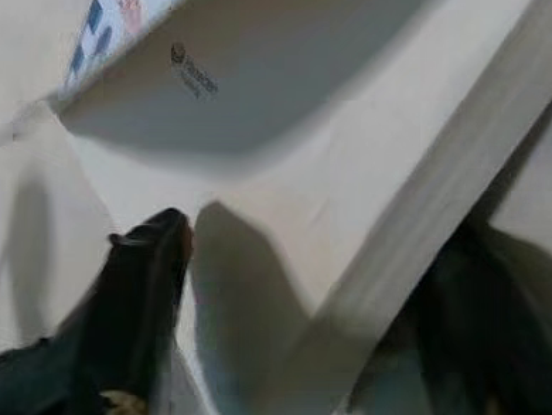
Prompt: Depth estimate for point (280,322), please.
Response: 9.0 cm

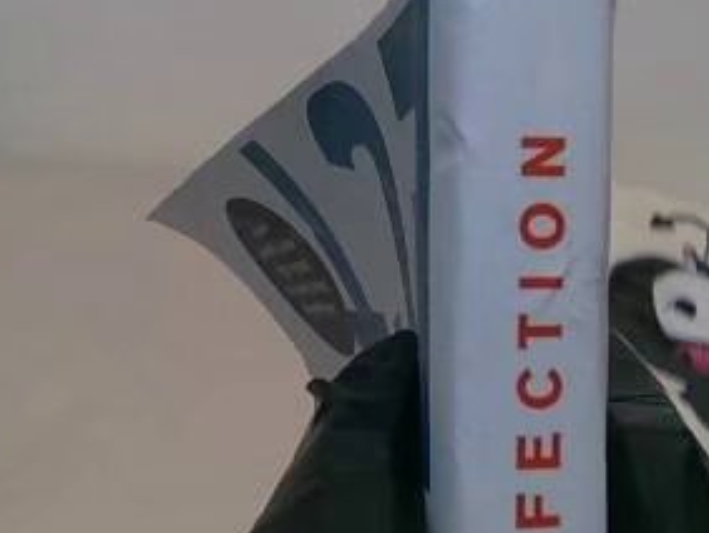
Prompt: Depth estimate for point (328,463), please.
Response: 7.4 cm

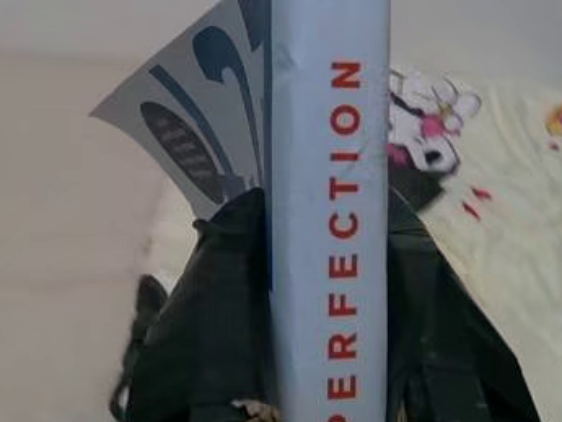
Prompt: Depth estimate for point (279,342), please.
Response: 7.3 cm

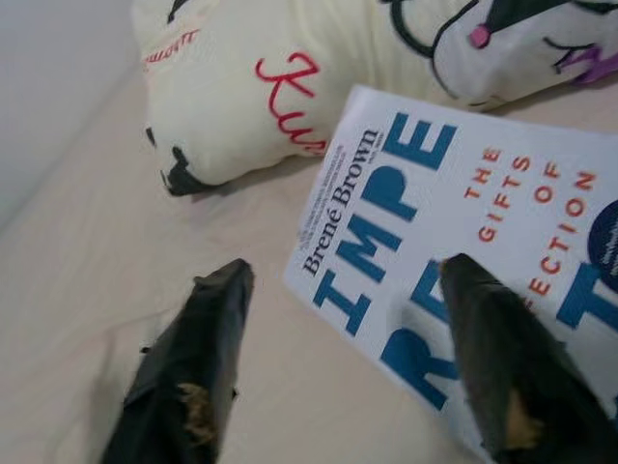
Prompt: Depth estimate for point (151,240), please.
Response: 42.6 cm

